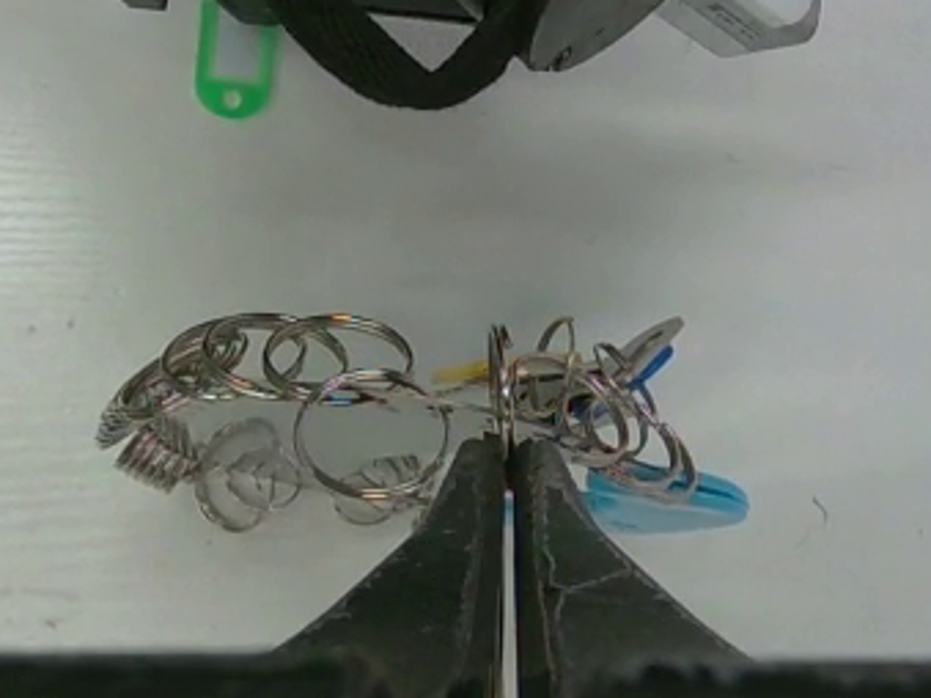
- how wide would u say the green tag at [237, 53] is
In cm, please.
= 2.2
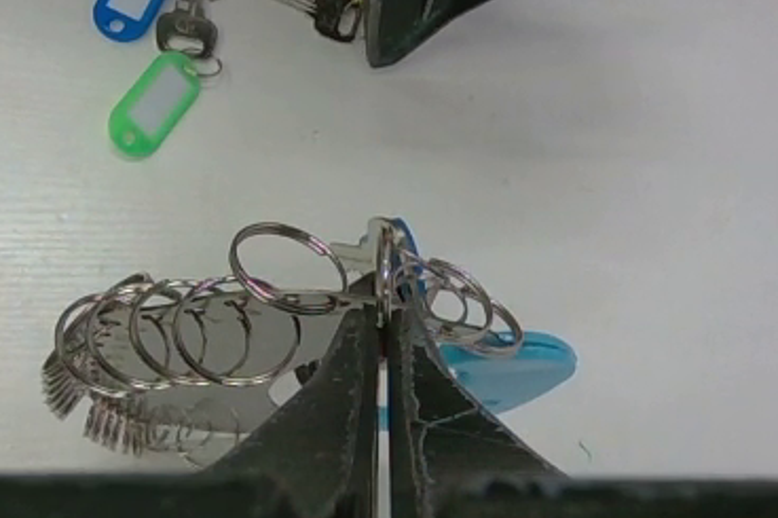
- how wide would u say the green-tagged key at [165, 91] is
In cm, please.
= 2.1
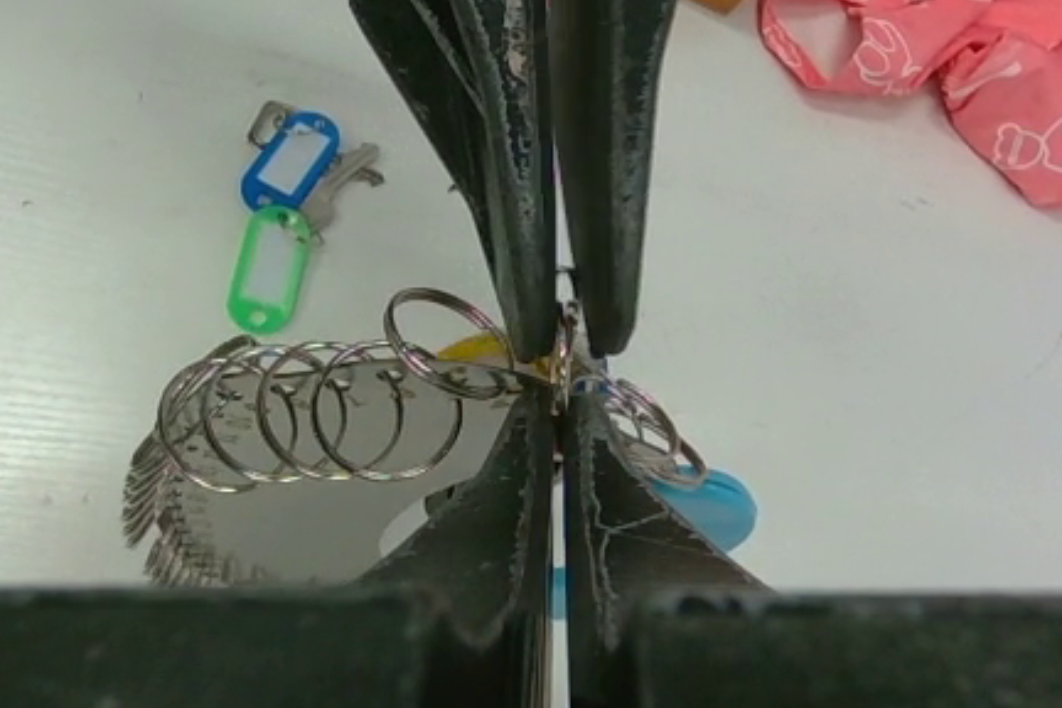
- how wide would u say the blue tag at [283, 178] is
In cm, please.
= 2.4
